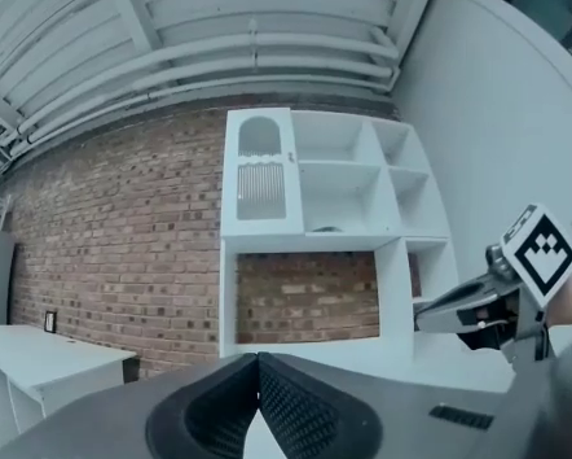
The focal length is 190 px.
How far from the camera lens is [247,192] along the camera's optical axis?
29.66 inches

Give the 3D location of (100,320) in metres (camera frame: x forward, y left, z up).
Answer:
(0.754, 1.080, -0.499)

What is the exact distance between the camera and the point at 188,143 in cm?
121.0

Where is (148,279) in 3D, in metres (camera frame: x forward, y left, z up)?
(0.883, 0.751, -0.254)

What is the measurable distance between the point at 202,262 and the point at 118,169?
998 millimetres

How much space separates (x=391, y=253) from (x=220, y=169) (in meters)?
1.032

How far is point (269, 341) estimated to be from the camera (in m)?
0.847

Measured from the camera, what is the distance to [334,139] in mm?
1125

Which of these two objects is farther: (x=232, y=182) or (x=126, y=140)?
(x=126, y=140)

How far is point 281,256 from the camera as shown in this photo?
0.999 metres

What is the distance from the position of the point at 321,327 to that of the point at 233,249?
0.579 meters

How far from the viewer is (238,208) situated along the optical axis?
0.724m

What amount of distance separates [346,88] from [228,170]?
4.702ft

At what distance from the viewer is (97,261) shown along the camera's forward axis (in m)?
0.874

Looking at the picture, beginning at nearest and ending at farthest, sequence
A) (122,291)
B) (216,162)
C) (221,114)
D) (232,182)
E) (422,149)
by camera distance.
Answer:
(232,182) → (122,291) → (422,149) → (216,162) → (221,114)

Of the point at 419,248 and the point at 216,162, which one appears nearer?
the point at 419,248

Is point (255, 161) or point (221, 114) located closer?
point (255, 161)

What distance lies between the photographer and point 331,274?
994 mm

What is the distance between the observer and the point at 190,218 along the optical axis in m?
1.028

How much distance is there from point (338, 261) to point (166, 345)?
1.017 metres

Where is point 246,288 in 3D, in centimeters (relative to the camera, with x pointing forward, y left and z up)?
(92.5, 19.5, -29.2)

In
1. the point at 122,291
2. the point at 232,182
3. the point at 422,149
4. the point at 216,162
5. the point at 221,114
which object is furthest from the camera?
the point at 221,114

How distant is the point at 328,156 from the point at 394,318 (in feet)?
3.091
